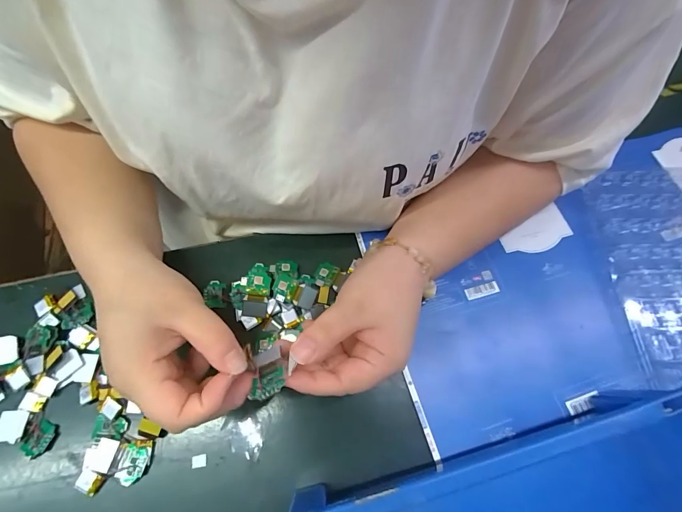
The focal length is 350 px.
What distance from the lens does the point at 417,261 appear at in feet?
0.856

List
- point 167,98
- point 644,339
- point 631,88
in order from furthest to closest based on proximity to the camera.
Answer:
1. point 644,339
2. point 631,88
3. point 167,98

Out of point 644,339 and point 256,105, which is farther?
point 644,339

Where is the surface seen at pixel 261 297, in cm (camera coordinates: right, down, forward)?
(-7.0, 3.6, 30.8)

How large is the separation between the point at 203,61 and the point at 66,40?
9.4 cm

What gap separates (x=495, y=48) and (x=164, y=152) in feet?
0.720

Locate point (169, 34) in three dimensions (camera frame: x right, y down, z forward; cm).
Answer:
(-9.3, -12.1, 19.0)

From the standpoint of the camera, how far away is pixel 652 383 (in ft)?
0.971

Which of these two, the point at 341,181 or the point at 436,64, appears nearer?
the point at 436,64

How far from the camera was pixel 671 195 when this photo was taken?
1.233 feet

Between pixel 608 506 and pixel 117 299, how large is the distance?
1.195 ft

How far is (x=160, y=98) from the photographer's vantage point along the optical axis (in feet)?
0.707

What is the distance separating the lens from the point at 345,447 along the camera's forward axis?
0.936ft

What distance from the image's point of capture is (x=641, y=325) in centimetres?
31.8

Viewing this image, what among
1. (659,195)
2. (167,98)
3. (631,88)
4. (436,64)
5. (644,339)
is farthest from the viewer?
(659,195)

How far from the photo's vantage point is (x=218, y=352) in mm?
216

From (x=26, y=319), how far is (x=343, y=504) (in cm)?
30.4

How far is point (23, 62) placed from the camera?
24.4 centimetres

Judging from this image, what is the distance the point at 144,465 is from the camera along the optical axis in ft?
0.871

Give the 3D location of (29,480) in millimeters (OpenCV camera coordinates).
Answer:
(-234, 169, 264)

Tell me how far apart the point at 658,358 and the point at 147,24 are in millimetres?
453

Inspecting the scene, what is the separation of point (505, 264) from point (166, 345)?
303 millimetres

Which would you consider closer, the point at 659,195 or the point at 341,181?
the point at 341,181
